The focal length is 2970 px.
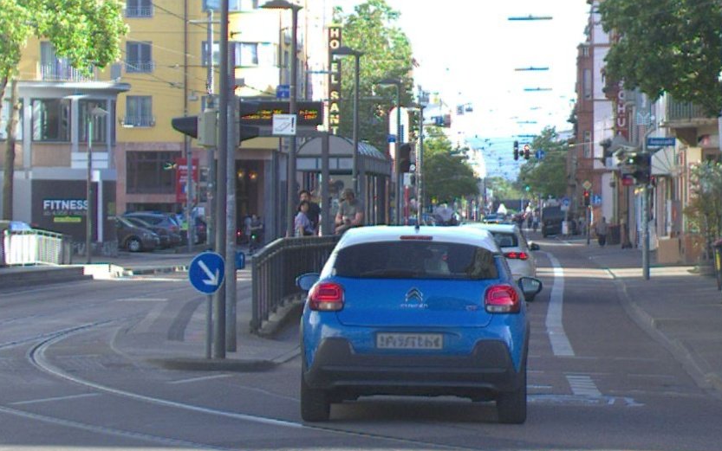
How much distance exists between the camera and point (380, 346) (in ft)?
69.9

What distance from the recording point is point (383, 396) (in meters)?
22.1

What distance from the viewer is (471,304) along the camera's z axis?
21.3 meters

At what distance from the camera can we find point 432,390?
21.6m

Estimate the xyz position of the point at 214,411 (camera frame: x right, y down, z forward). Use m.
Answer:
(-1.13, 1.43, 22.94)

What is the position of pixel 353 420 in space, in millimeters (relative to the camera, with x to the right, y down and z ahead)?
(-55, 1440, 22037)

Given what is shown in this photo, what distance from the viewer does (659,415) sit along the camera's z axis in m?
23.9

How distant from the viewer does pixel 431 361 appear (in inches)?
837

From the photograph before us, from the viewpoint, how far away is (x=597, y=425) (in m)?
22.2

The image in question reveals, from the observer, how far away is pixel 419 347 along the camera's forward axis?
2136cm

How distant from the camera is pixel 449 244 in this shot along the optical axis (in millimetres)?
21755
